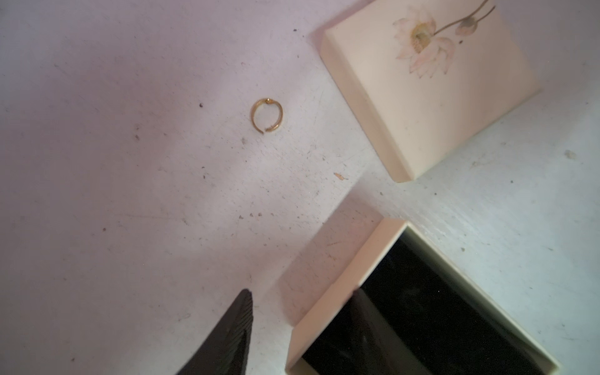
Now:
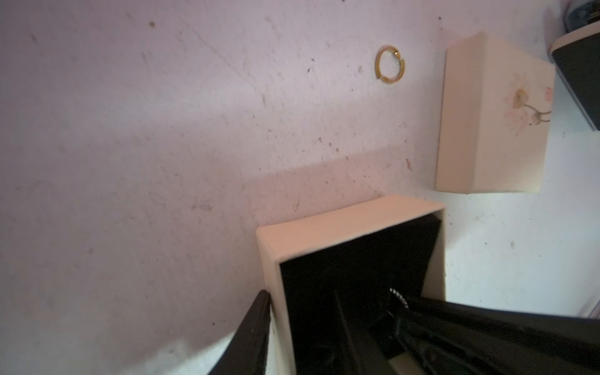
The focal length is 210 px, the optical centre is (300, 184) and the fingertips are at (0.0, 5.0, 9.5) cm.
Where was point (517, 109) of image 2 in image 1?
[426, 47]
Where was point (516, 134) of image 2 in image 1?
[444, 70]
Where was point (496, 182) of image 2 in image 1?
[452, 139]
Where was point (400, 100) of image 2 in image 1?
[295, 131]
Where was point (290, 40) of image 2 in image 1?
[180, 168]
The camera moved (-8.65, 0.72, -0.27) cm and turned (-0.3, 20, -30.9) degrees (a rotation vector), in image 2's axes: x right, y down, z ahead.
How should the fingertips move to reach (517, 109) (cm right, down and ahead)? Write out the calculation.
Match in image 1: (426, 47)
Lens distortion: small
Corrected for the turn = (426, 47) rotated by (0.3, -20, 30.9) degrees = (385, 121)
Disparity in x = 385 - 517 = -132 px
Pixels from centre = 385 - 300 = 85 px
Depth = (focal length · move right - pixels from centre · move ahead) / disparity = (210 · (-8.65) - 85 · (-0.27)) / (-132) = (-1816.5 - (-22.95)) / (-132) = -1793.55 / (-132) = 13.6 cm
Right of the camera ≈ 14.1 cm
Down from the camera ≈ -4.6 cm
Offset = (right, down, depth) - fingertips = (14.1, -4.6, 13.6) - (0.0, 5.0, 9.5) = (14.1, -9.6, 4.1) cm
Between the fingers? no
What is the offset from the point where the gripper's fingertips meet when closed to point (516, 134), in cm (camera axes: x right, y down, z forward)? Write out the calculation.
Match in image 1: (444, 70)
Lens distortion: small
Corrected for the turn = (444, 70) rotated by (0.3, -20, 30.9) degrees = (386, 146)
Disparity in x = 386 - 516 = -130 px
Pixels from centre = 386 - 300 = 86 px
Depth = (focal length · move right - pixels from centre · move ahead) / disparity = (210 · (-8.65) - 86 · (-0.27)) / (-130) = (-1816.5 - (-23.22)) / (-130) = -1793.28 / (-130) = 13.8 cm
Right of the camera ≈ 14.3 cm
Down from the camera ≈ -3.1 cm
Offset = (right, down, depth) - fingertips = (14.3, -3.1, 13.8) - (0.0, 5.0, 9.5) = (14.3, -8.1, 4.3) cm
Between the fingers? no
